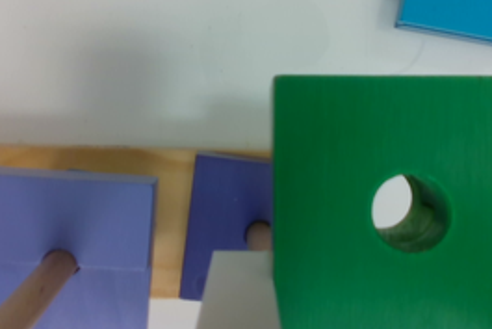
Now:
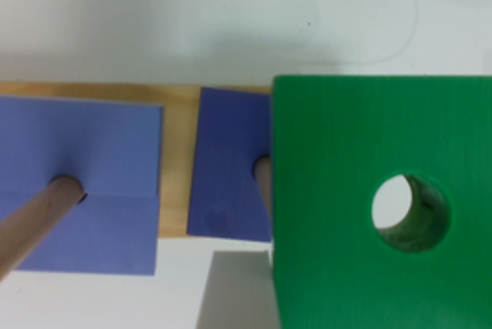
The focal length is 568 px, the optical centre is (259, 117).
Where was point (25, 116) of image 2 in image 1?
[22, 192]
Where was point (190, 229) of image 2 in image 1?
[182, 292]
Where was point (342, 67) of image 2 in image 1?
hidden
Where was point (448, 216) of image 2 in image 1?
on the gripper
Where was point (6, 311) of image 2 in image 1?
out of view
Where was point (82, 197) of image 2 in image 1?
[75, 270]
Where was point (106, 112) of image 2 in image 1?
[101, 188]
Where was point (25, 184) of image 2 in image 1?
[21, 258]
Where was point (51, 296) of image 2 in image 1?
out of view
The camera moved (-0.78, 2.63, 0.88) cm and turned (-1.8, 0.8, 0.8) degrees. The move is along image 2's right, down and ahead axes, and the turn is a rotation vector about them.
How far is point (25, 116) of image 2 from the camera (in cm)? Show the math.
Match in image 1: (22, 192)
Lens distortion: small
Without the rotation = (22, 192) rotated by (1.8, -0.8, -0.8) degrees = (14, 178)
Disparity in y = 178 - 116 = 62 px
Pixels from centre = 178 - 117 = 61 px
Depth = (focal length * move down - pixels from centre * move ahead) / disparity = (568 * 2.63 - 61 * 0.88) / 62 = (1493.84 - 53.68) / 62 = 1440.16 / 62 = 23.2 cm
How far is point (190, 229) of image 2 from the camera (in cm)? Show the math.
Match in image 1: (182, 292)
Lens distortion: small
Without the rotation = (182, 292) rotated by (1.8, -0.8, -0.8) degrees = (177, 274)
Disparity in y = 274 - 229 = 45 px
Pixels from centre = 274 - 117 = 157 px
Depth = (focal length * move down - pixels from centre * move ahead) / disparity = (568 * 2.63 - 157 * 0.88) / 45 = (1493.84 - 138.16) / 45 = 1355.68 / 45 = 30.1 cm
